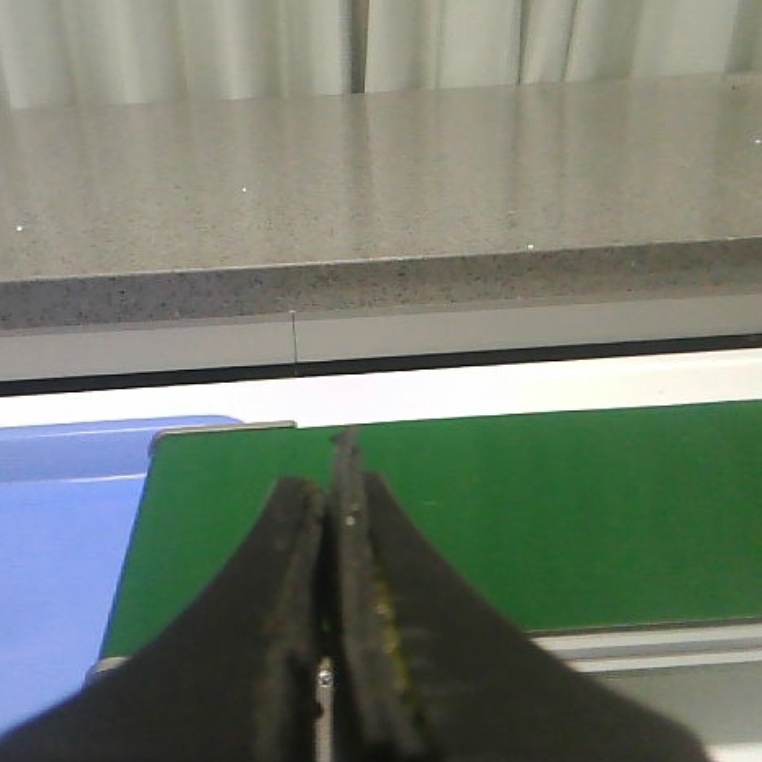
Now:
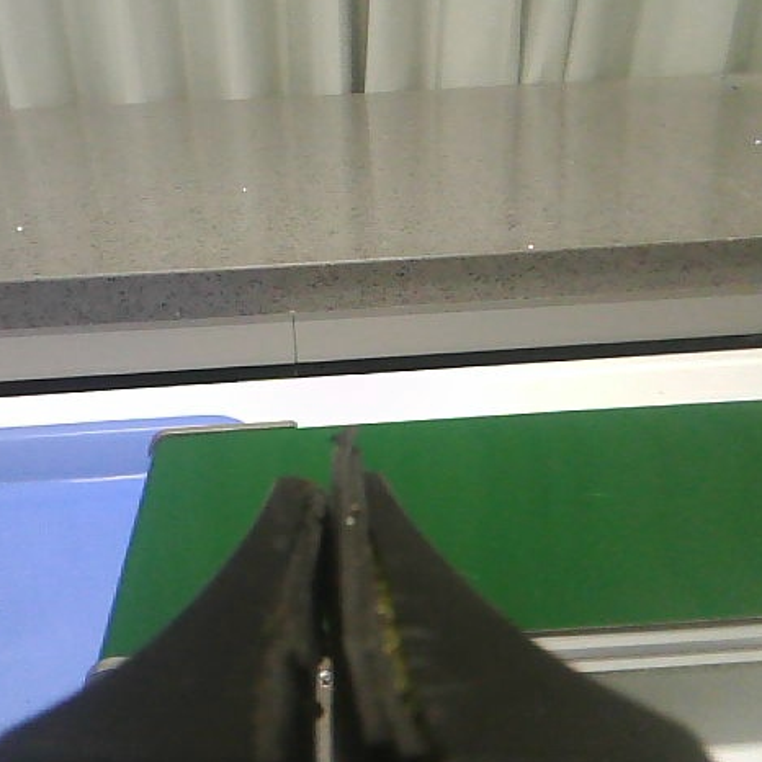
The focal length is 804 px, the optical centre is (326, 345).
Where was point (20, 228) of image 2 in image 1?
[20, 227]
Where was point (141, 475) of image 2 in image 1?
[140, 474]
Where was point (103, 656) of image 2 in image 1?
[103, 656]
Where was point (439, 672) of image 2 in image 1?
on the gripper
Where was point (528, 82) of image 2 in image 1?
[528, 82]
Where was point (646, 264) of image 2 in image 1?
[647, 263]
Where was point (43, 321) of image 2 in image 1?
[42, 321]
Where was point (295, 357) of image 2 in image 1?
[294, 357]
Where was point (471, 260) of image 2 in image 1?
[471, 260]
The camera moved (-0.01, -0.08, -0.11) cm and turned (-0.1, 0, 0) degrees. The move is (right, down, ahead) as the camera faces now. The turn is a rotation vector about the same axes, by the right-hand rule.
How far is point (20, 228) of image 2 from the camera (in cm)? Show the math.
In image 1: (20, 227)
Lens distortion: small
Without the rotation = (20, 227) rotated by (0.1, 0, 0) degrees = (20, 226)
Disparity in y = 226 - 228 = -2 px, too small to triangulate
Depth by eye ≈ 65.8 cm
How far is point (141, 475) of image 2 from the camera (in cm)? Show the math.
In image 1: (140, 474)
Lens distortion: small
Without the rotation = (140, 474) rotated by (0.1, 0, 0) degrees = (140, 473)
Disparity in y = 473 - 475 = -2 px, too small to triangulate
Depth by eye ≈ 50.5 cm
